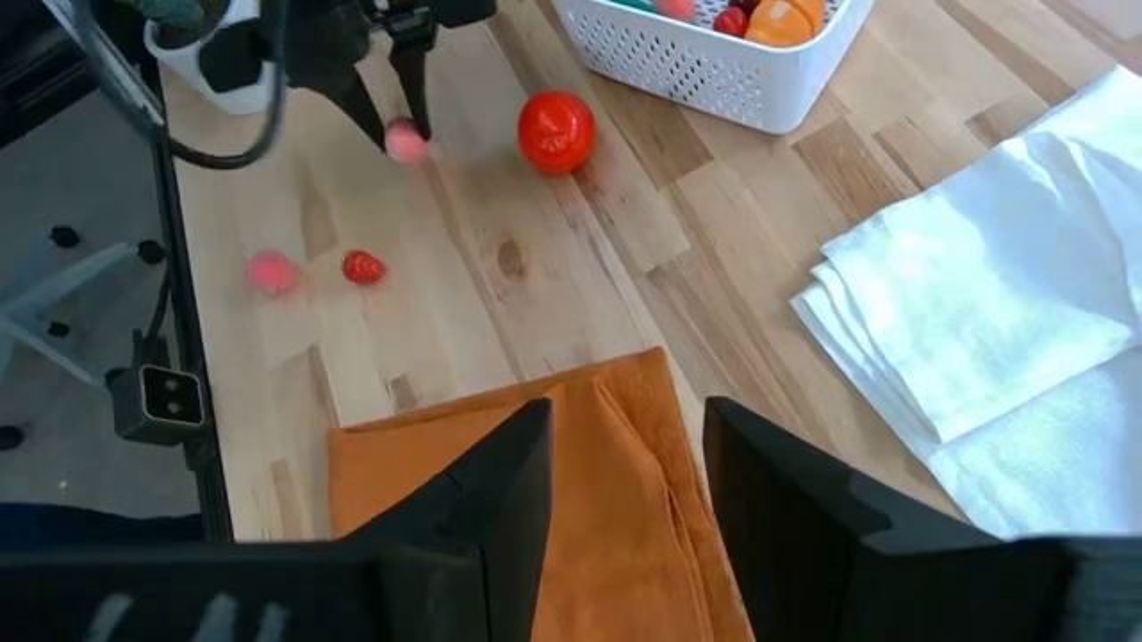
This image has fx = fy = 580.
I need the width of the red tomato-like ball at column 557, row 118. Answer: around 52 millimeters
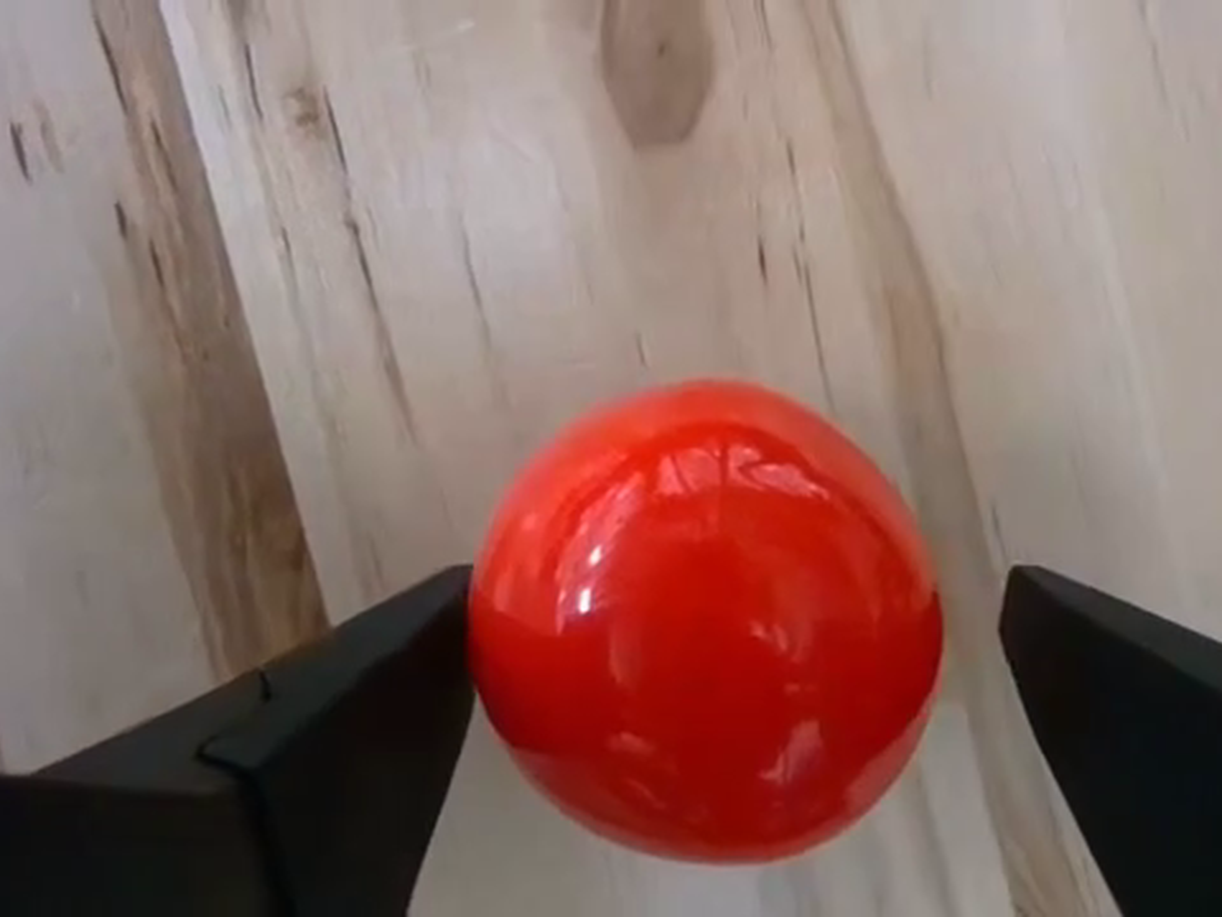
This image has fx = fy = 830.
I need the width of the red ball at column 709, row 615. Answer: around 53 millimeters
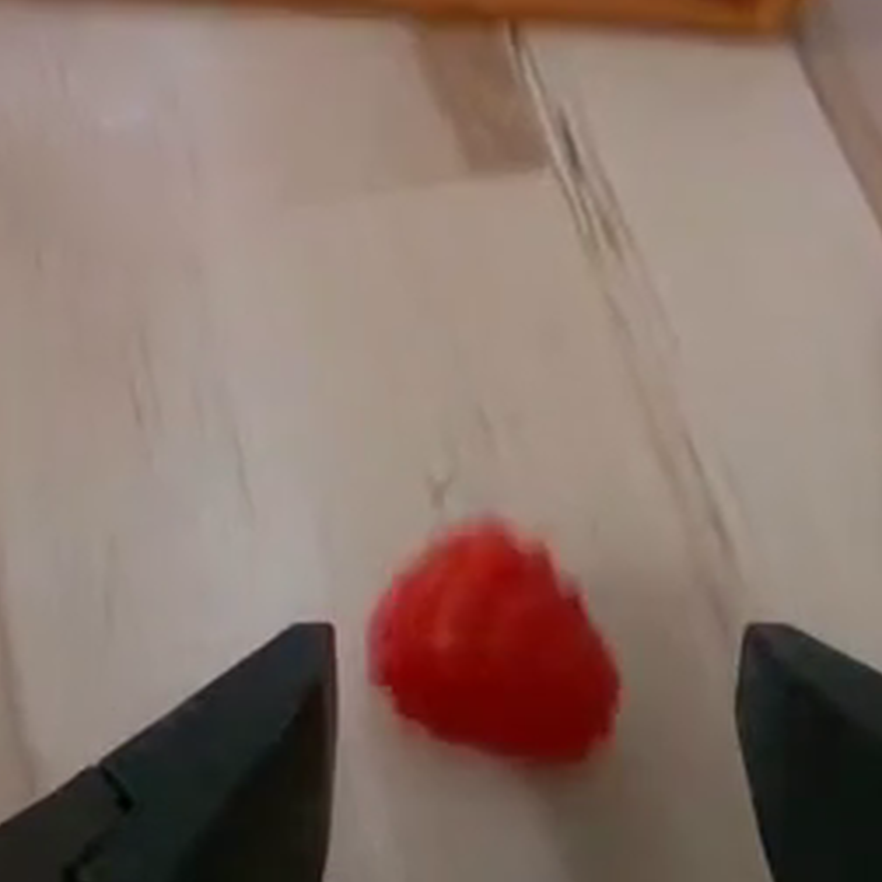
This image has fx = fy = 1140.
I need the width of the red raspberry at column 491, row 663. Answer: around 29 millimeters
